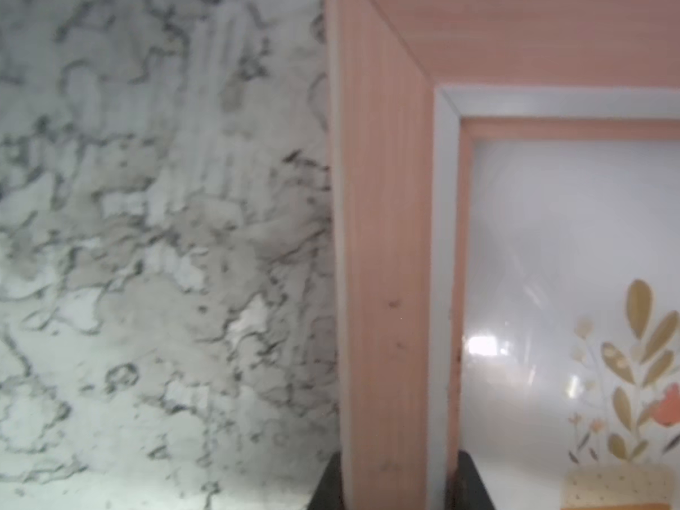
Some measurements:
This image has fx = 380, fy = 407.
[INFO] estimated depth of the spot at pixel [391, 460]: 2.7 in
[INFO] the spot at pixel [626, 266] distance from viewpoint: 3.0 in
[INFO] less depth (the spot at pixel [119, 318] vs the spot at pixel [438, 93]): the spot at pixel [438, 93]
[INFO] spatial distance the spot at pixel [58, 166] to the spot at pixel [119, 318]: 1.2 in
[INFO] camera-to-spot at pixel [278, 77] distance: 2.9 in
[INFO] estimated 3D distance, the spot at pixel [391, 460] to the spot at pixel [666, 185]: 2.9 in
